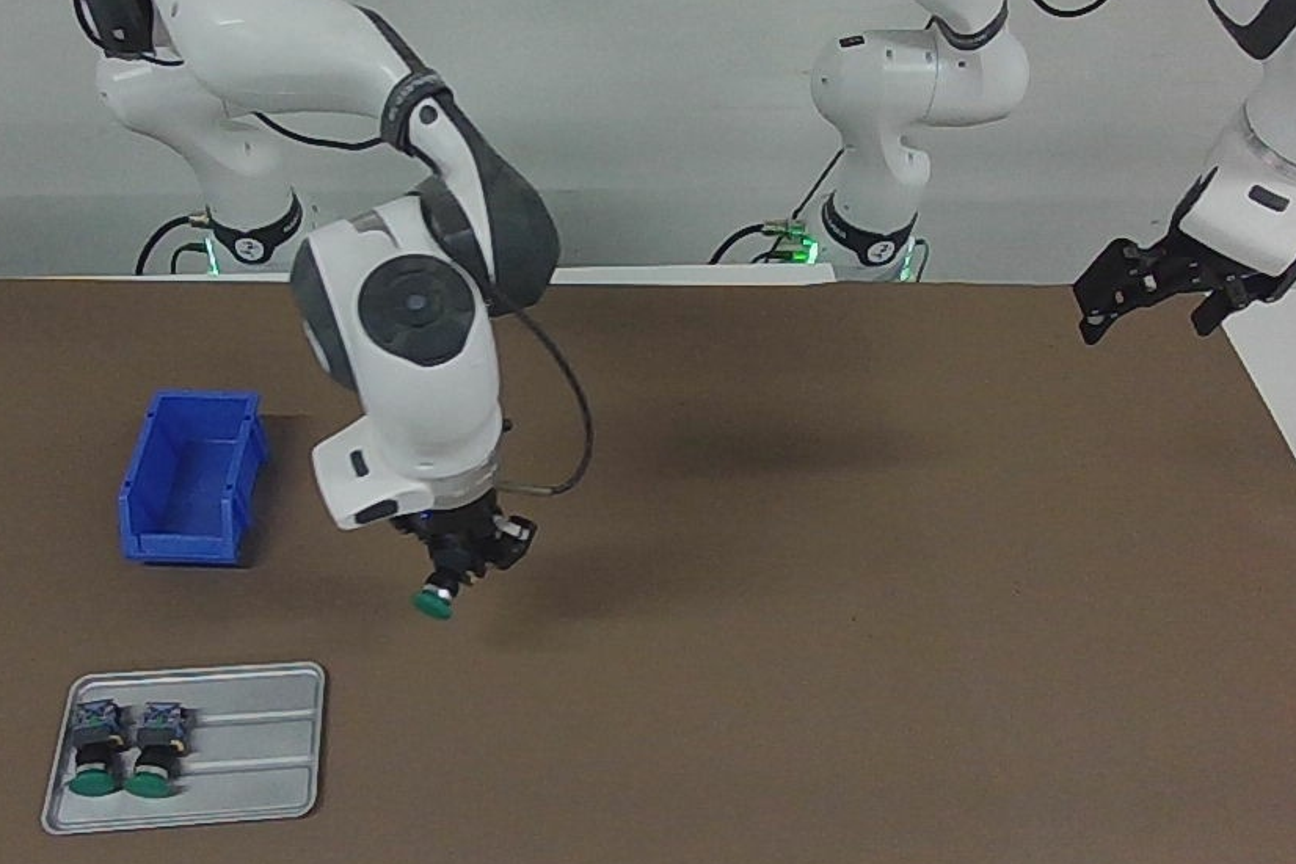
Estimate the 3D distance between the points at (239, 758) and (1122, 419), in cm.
103.7
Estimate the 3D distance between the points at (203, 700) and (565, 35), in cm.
124.3
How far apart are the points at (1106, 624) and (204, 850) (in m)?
0.885
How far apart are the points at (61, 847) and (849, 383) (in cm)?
94.2
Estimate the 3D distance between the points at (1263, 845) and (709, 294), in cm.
80.6
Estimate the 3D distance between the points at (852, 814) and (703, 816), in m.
0.133
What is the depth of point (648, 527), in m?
1.031
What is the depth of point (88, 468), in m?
1.062
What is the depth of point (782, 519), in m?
1.044
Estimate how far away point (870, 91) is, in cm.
111.2
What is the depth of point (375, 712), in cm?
90.7
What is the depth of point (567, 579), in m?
0.994
